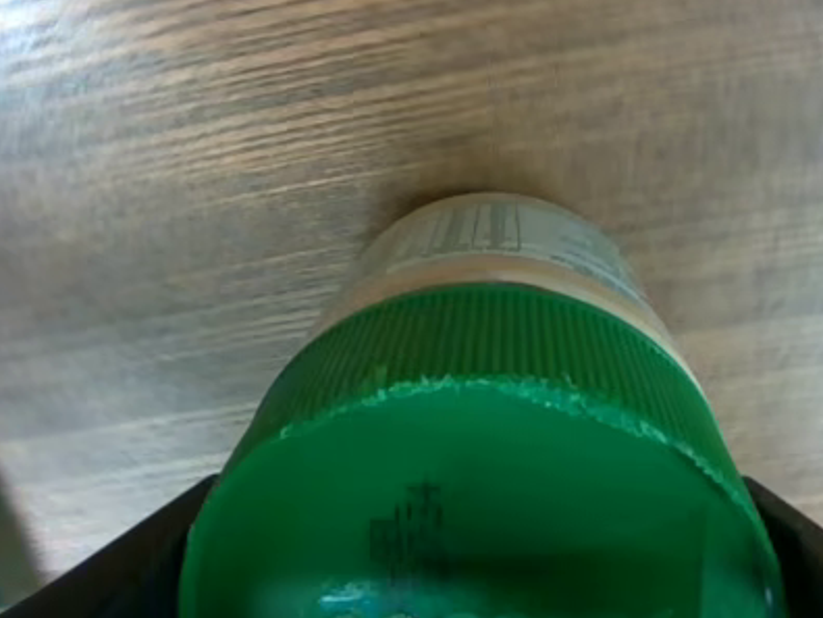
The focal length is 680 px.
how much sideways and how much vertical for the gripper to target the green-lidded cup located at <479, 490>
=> 0 mm right and 22 mm up
